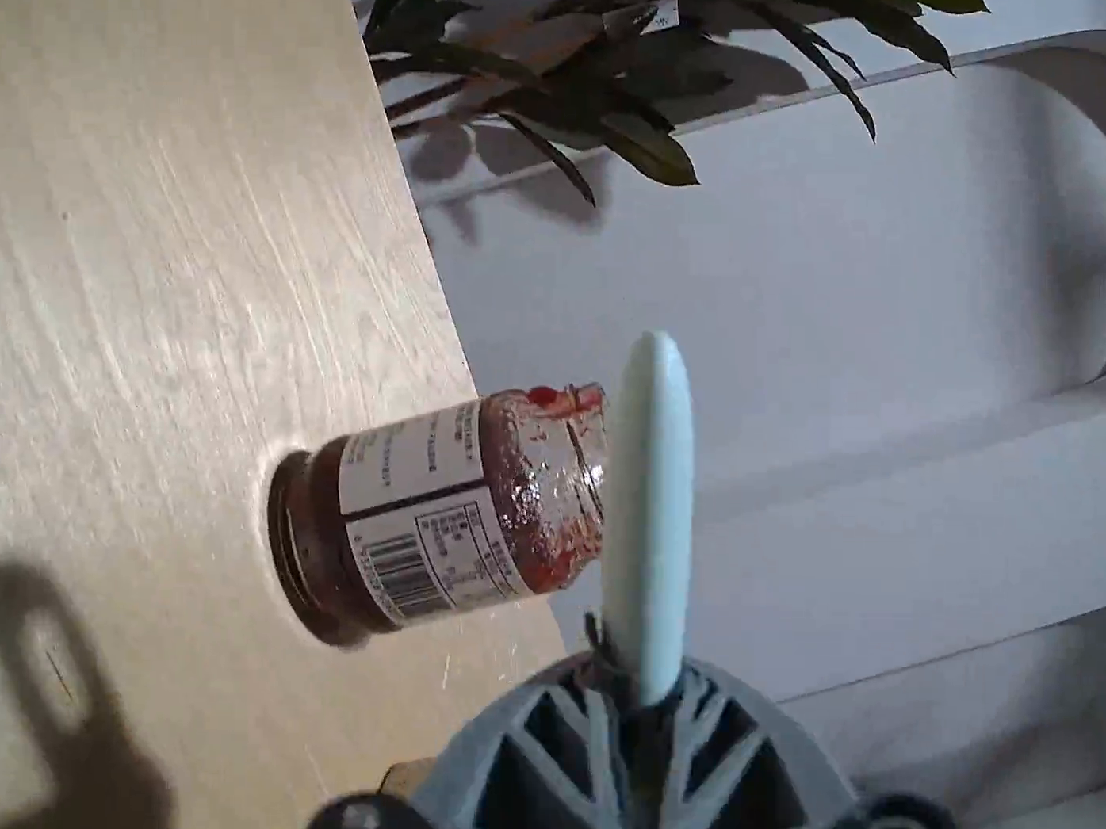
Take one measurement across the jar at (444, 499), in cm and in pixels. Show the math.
Physical span ≈ 5.3 cm
Edges: (423, 415), (473, 609)
Apparent span = √((473 − 423)² + (609 − 415)²) = 200 px
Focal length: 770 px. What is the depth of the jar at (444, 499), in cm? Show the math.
Distance from the camera = focal length × physical span ÷ apparent span = 770 × 5.3 ÷ 200 = 20.4 cm
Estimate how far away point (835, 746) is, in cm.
209.4
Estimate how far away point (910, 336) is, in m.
1.770
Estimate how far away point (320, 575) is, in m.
0.198
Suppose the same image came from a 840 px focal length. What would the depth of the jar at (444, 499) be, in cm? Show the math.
Distance from the camera = focal length × physical span ÷ apparent span = 840 × 5.3 ÷ 200 = 22.3 cm
